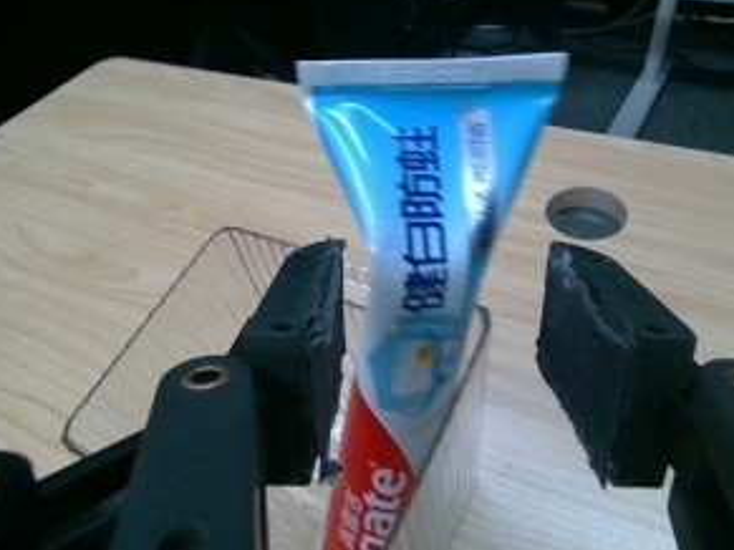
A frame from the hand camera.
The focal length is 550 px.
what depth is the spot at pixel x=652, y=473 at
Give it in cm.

Around 7.8 centimetres.

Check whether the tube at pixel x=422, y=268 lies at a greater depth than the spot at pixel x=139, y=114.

no

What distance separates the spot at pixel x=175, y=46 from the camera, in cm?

I'd estimate 130.1 centimetres.

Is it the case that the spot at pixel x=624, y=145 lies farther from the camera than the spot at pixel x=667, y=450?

yes

